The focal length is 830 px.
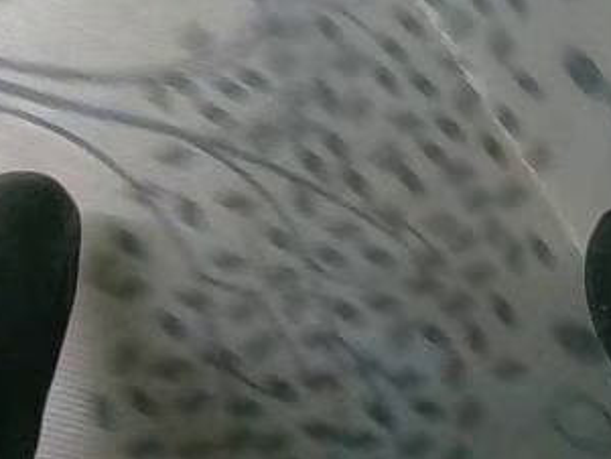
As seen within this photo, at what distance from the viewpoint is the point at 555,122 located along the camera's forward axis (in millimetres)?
129

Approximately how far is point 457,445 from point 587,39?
6.7 centimetres

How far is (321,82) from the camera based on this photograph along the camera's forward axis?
0.407 feet

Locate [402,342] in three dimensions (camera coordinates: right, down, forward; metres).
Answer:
(0.014, 0.016, 0.122)

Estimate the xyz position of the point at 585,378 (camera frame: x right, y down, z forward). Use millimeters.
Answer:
(42, 22, 125)

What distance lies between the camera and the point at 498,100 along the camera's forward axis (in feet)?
0.420

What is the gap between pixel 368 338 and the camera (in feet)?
0.397

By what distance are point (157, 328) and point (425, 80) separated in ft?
0.180

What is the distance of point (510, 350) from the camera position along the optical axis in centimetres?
12.4

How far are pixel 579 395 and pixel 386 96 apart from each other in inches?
2.08

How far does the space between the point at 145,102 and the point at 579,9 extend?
0.233 ft

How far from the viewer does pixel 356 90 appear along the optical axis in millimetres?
125

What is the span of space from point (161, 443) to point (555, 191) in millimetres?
69

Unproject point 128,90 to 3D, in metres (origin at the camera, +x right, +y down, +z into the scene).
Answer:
(-0.026, -0.021, 0.120)

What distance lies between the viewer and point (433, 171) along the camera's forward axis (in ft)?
0.411

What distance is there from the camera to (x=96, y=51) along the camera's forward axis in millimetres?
120

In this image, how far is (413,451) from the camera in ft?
0.394
